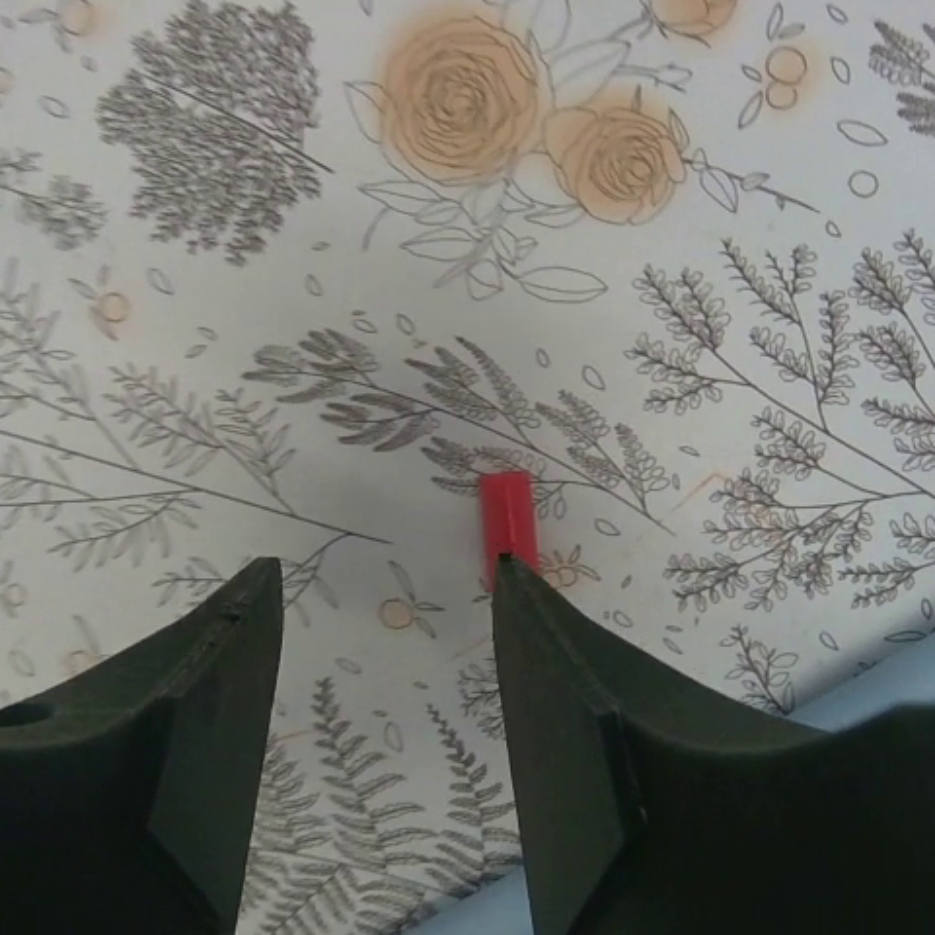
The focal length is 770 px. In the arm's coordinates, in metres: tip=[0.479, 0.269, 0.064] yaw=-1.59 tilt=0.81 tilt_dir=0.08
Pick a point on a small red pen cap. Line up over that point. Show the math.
Small red pen cap: at (507, 511)
Where the gripper would land: (408, 538)
Offset right in the image ≈ 0.024 m
Offset up in the image ≈ 0.008 m
Image right, in the arm's axes = (cos(yaw), sin(yaw)) = (cos(-1.59), sin(-1.59)) = (-0.019, -1.000)
Image up, in the arm's axes = (-sin(yaw), cos(yaw)) = (1.000, -0.019)
Move = offset right * image right + offset up * image up = 0.024 * (-0.019, -1.000) + 0.008 * (1.000, -0.019) = (0.008, -0.024) m
Target = tip + move = (0.479, 0.269) + (0.008, -0.024) = (0.487, 0.245) m
Distance to move = sqrt(0.008^2 + (-0.024)^2) = 0.025 m
Lined up before the move (within 0.02 m)? 0.025 >= 0.02, so no
